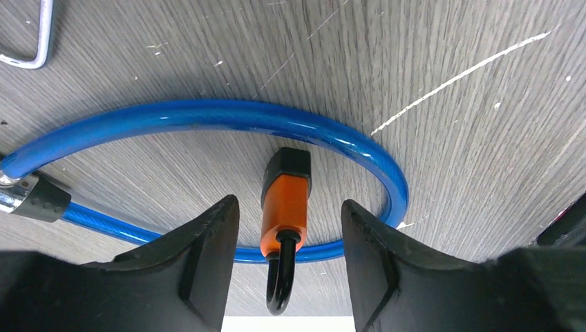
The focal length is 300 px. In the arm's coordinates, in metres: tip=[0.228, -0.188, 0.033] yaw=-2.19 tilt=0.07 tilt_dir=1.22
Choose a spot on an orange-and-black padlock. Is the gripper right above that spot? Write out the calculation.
Orange-and-black padlock: at (287, 173)
Where the gripper would land: (287, 203)
Gap right in the image ≈ 0.000 m
Gap up in the image ≈ 0.016 m
Image right, in the arm's axes = (cos(yaw), sin(yaw)) = (cos(-2.19), sin(-2.19)) = (-0.580, -0.814)
Image up, in the arm's axes = (-sin(yaw), cos(yaw)) = (0.814, -0.580)
Move = gap right × image right + gap up × image up = 0.000 × (-0.580, -0.814) + 0.016 × (0.814, -0.580) = (0.013, -0.009) m
Target = tip + move = (0.228, -0.188) + (0.013, -0.009) = (0.241, -0.197) m
Distance to move = √(0.013² + (-0.009)²) = 0.016 m
Lined up (within 0.02 m)? 0.016 < 0.02, so yes
